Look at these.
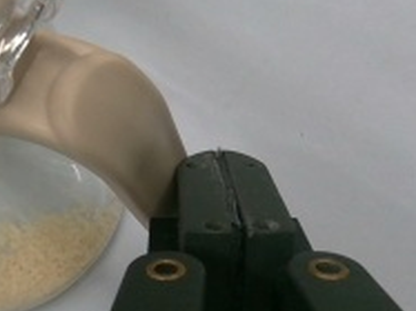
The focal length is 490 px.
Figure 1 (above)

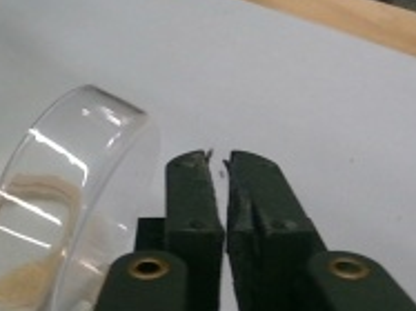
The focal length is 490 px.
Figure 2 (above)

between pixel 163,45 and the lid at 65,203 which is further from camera pixel 163,45
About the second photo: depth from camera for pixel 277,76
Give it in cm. 40.3
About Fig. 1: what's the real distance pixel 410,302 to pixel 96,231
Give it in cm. 9.3
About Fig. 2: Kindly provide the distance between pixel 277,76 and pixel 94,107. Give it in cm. 29.2
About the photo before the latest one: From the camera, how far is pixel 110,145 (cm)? 6.5
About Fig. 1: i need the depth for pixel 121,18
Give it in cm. 19.4
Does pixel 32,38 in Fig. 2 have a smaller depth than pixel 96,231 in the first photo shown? no
